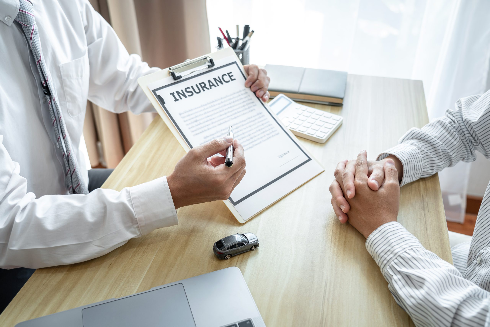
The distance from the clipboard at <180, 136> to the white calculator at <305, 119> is 29 cm.
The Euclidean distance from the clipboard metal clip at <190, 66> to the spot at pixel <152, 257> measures 34 cm.
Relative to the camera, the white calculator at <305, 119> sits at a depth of 86 cm.
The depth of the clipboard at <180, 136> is 69 cm.
